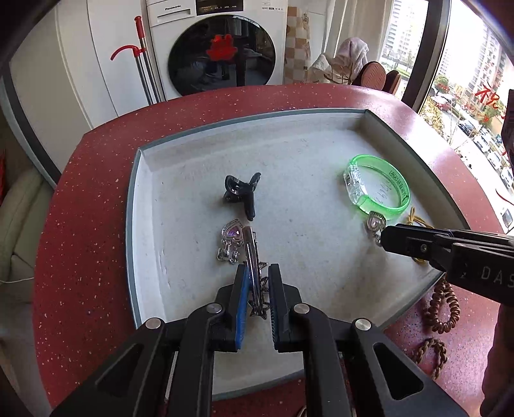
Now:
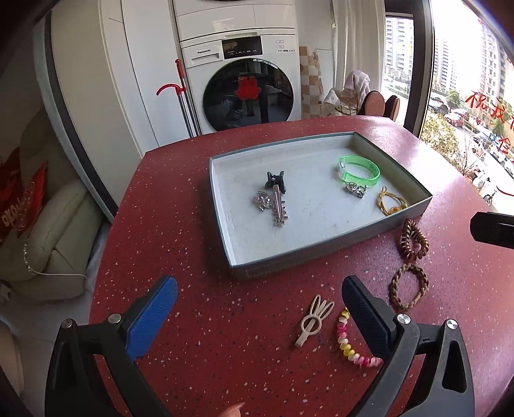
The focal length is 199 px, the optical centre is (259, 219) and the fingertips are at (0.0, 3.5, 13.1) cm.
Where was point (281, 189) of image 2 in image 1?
[250, 213]
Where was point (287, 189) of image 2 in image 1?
[262, 208]
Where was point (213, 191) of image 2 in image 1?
[133, 211]
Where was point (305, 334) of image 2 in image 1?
out of view
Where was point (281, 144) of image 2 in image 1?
[255, 120]
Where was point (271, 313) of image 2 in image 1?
out of view
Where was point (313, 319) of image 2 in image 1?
out of view
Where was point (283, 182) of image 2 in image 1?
[254, 197]
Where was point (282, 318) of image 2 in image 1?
out of view
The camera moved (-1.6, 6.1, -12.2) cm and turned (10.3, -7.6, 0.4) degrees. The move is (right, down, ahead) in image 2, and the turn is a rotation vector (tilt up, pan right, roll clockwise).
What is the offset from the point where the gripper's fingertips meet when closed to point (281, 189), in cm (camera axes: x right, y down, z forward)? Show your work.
Match in image 1: (250, 213)
Lens distortion: small
Without the rotation = (250, 213) rotated by (-10.3, 7.6, -0.4) degrees = (277, 249)
Parallax in y = 249 - 189 = 60 px
Pixels from centre = 249 - 219 = 30 px
Depth = (focal length · move down - pixels from centre · move ahead) / parallax = (199 · 6.1 - 30 · (-12.2)) / 60 = (1213.9 - (-366)) / 60 = 1579.9 / 60 = 26.3 cm
Right of the camera = (x - centre x) · depth / focal length = (281 - 259) · 26.3 / 199 = 2.9 cm
Down from the camera = (y - centre y) · depth / focal length = (189 - 219) · 26.3 / 199 = -4.0 cm
Offset = (right, down, depth) - fingertips = (2.9, -4.0, 26.3) - (0.0, 3.5, 13.1) = (2.9, -7.5, 13.2) cm
Between the fingers? no
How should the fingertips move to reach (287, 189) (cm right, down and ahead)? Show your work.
Match in image 1: (262, 208)
Lens distortion: small
Without the rotation = (262, 208) rotated by (-10.3, 7.6, -0.4) degrees = (289, 244)
Parallax in y = 244 - 189 = 55 px
Pixels from centre = 244 - 219 = 25 px
Depth = (focal length · move down - pixels from centre · move ahead) / parallax = (199 · 6.1 - 25 · (-12.2)) / 55 = (1213.9 - (-305)) / 55 = 1518.9 / 55 = 27.6 cm
Right of the camera = (x - centre x) · depth / focal length = (287 - 259) · 27.6 / 199 = 3.9 cm
Down from the camera = (y - centre y) · depth / focal length = (189 - 219) · 27.6 / 199 = -4.2 cm
Offset = (right, down, depth) - fingertips = (3.9, -4.2, 27.6) - (0.0, 3.5, 13.1) = (3.9, -7.7, 14.5) cm
Between the fingers? no
